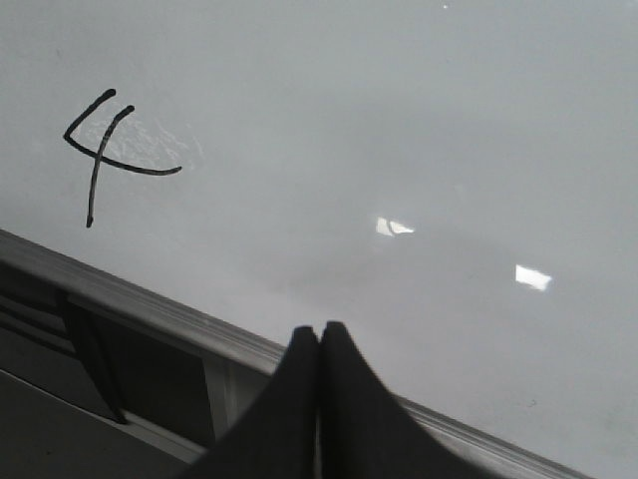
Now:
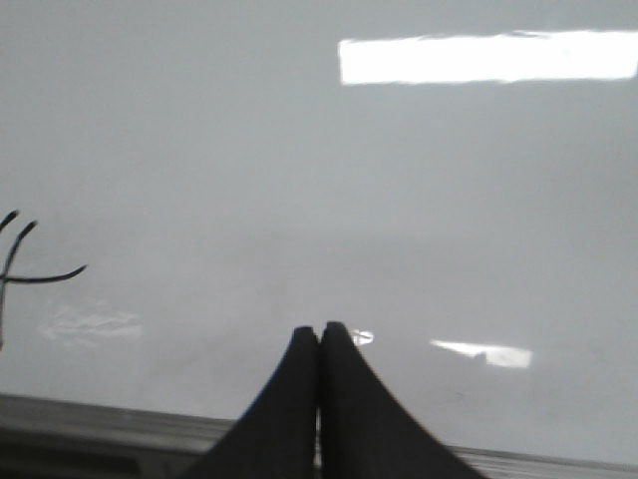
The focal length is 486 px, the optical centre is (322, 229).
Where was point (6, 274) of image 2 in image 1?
[100, 154]
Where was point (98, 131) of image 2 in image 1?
[213, 18]
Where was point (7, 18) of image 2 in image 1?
out of view
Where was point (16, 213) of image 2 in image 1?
[113, 91]
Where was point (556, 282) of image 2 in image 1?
out of view
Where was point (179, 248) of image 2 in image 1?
[281, 174]
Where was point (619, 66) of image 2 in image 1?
out of view
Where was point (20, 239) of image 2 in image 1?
[116, 122]
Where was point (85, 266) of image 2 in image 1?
[181, 167]
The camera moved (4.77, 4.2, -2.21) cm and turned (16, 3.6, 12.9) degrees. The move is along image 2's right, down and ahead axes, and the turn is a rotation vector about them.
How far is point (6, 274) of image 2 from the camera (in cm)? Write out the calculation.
Match in image 1: (100, 154)
Lens distortion: small
Corrected for the turn = (100, 154) rotated by (-16, -3.6, -12.9) degrees = (63, 347)
Parallax in y = 347 − 274 = 73 px
Pixels from centre = 347 − 229 = 118 px
Depth = (focal length × move down − pixels from centre × move ahead) / parallax = (486 × 4.2 − 118 × (-2.21)) / 73 = (2041.2 − (-260.78)) / 73 = 2301.98 / 73 = 31.5 cm
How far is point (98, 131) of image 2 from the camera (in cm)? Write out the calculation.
Match in image 1: (213, 18)
Lens distortion: small
Corrected for the turn = (213, 18) rotated by (-16, -3.6, -12.9) degrees = (162, 193)
Parallax in x = 162 − 98 = 64 px
Pixels from centre = 162 − 322 = -160 px
Depth = (focal length × move right − pixels from centre × move ahead) / parallax = (486 × 4.77 − (-160) × (-2.21)) / 64 = (2318.22 − 353.6) / 64 = 1964.62 / 64 = 30.7 cm
